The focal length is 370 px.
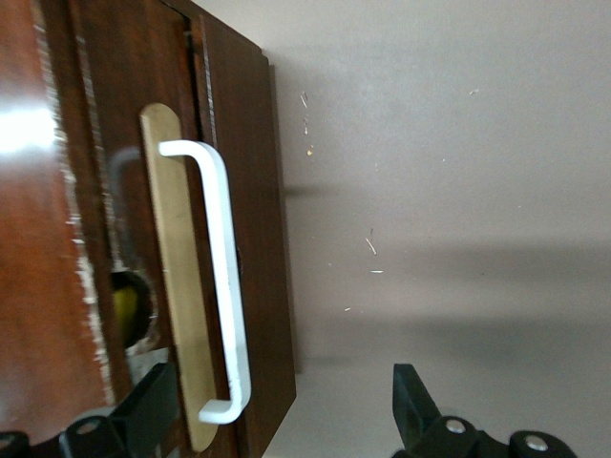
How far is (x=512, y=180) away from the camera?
28.8cm

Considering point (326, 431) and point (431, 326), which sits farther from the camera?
point (326, 431)

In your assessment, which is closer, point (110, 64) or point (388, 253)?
point (110, 64)

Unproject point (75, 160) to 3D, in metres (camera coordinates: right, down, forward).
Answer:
(-0.098, -0.030, 0.154)

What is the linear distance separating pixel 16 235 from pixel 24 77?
6.9cm

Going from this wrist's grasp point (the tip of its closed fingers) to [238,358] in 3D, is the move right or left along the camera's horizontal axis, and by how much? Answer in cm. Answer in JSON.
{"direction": "left", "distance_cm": 2.9}

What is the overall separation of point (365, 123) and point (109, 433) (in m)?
0.28

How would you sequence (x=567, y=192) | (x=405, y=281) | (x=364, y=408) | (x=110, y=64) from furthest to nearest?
1. (x=364, y=408)
2. (x=405, y=281)
3. (x=567, y=192)
4. (x=110, y=64)

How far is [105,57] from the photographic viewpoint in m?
0.17

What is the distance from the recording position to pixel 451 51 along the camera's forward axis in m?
0.28

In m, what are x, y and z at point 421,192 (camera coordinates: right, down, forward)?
(0.095, -0.034, 0.311)

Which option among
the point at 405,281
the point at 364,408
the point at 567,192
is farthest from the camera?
the point at 364,408

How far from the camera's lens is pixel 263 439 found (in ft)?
0.96

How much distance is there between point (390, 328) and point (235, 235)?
0.576 ft

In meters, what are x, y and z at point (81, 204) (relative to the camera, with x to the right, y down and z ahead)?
(-0.097, -0.012, 0.157)

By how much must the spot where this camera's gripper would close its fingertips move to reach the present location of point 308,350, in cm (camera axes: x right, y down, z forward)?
(1.1, 5.7, 20.9)

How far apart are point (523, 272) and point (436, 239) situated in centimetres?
7.3

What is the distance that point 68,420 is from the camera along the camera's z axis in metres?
0.18

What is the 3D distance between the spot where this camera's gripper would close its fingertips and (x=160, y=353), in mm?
74

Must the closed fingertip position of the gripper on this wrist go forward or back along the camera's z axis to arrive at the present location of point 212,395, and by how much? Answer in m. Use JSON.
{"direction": "forward", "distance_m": 0.068}

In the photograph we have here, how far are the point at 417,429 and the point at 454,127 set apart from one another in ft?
0.81

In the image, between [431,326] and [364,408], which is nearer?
[431,326]

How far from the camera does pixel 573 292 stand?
0.29 metres

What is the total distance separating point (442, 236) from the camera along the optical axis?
12.30 inches

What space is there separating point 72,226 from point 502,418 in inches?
14.32

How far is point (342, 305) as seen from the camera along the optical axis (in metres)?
0.35

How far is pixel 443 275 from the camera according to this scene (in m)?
0.32
